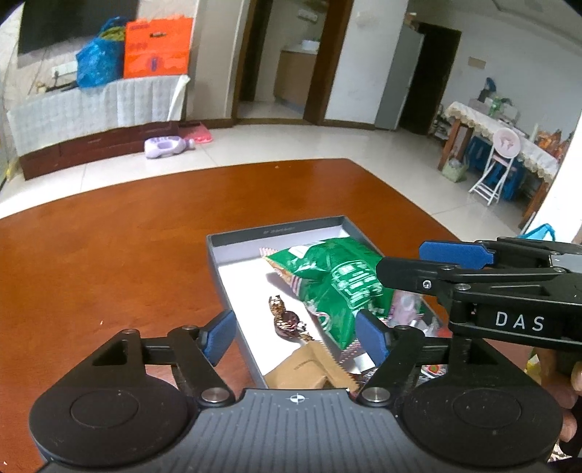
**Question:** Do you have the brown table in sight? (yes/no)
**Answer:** yes

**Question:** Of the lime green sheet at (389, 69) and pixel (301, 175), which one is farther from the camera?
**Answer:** not visible

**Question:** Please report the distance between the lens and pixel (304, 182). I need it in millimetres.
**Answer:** 509

